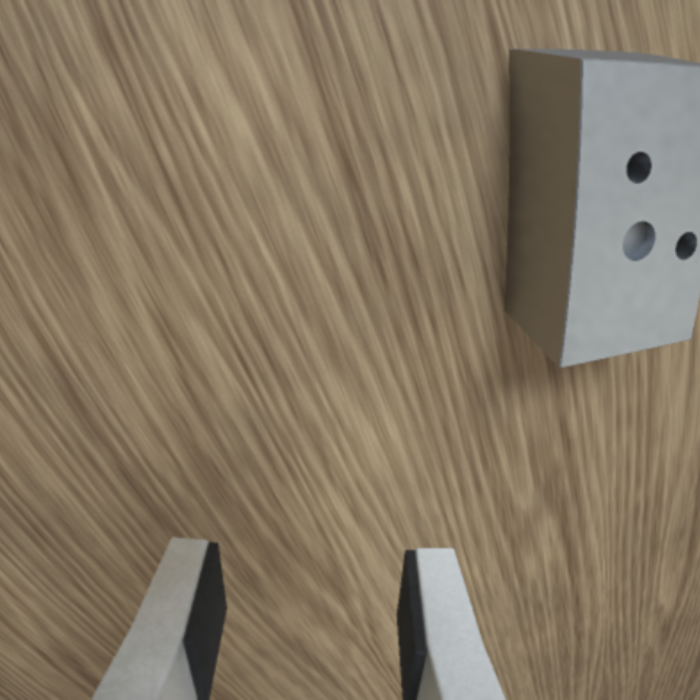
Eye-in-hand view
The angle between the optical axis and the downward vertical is 32 deg.
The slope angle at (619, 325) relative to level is 0 deg.
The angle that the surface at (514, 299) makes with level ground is 90 deg.
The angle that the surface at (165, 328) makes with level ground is 0 deg.
